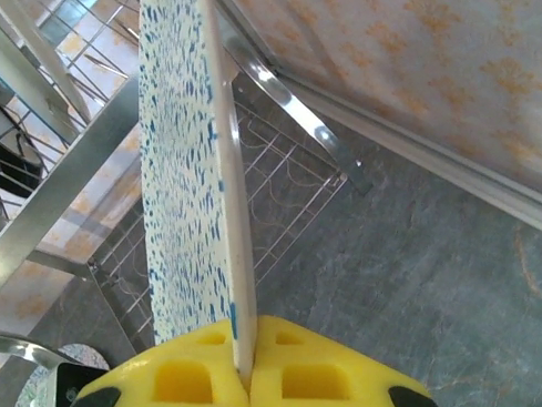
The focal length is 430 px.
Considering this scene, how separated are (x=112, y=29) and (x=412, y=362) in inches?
23.87

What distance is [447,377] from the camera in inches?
18.70

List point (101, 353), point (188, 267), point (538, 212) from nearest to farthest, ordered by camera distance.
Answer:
point (188, 267) → point (538, 212) → point (101, 353)

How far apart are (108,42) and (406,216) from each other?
0.502 meters

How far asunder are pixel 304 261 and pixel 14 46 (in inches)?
16.90

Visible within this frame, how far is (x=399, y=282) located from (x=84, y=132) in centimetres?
39.4

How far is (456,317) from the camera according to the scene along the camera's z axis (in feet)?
1.612

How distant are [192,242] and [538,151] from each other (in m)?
0.463

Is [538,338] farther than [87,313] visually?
No

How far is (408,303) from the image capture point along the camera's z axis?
0.521m

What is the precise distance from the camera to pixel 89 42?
603 mm

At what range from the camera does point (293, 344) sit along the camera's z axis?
0.265ft

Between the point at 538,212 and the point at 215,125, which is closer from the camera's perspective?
the point at 215,125

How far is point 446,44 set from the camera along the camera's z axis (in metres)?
0.418

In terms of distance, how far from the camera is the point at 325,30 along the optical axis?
0.568 metres

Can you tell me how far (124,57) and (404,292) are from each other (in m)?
0.533

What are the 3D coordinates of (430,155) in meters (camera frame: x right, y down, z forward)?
(0.213, -0.064, 0.584)

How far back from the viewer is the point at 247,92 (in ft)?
2.386

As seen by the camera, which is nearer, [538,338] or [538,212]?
[538,338]

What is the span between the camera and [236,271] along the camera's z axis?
0.071 meters

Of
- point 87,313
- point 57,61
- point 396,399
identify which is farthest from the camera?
point 87,313

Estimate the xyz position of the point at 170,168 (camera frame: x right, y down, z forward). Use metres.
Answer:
(-0.038, -0.013, 0.161)

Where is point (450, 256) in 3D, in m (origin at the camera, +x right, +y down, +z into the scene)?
(0.209, 0.061, 0.517)
